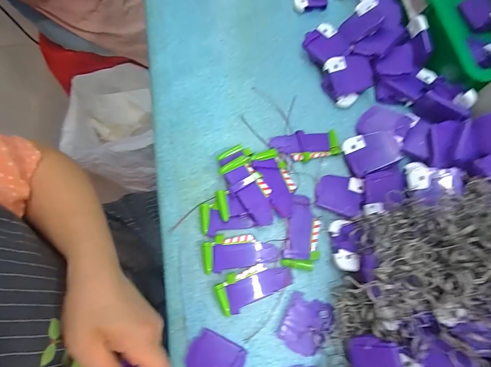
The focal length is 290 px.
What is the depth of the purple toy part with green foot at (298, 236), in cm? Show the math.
Endpoints: (304, 196), (294, 268)
Real span ≈ 9.1 cm
Span in pixels = sqrt((304 - 294)^2 + (268 - 196)^2) = 73 px
Depth = focal length * real span / span in pixels = 290 * 9.1 / 73 = 36.2 cm
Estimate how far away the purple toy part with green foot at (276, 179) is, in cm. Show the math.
Endpoints: (256, 153), (289, 215)
Real span ≈ 9.1 cm
Span in pixels = sqrt((289 - 256)^2 + (215 - 153)^2) = 70 px
Depth = focal length * real span / span in pixels = 290 * 9.1 / 70 = 37.7 cm
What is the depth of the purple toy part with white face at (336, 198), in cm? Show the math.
Endpoints: (315, 196), (363, 196)
Real span ≈ 6.0 cm
Span in pixels = 363 - 315 = 48 px
Depth = focal length * real span / span in pixels = 290 * 6.0 / 48 = 36.2 cm
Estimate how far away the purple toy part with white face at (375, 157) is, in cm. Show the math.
Endpoints: (346, 163), (399, 138)
Real span ≈ 7.5 cm
Span in pixels = sqrt((399 - 346)^2 + (163 - 138)^2) = 59 px
Depth = focal length * real span / span in pixels = 290 * 7.5 / 59 = 36.9 cm
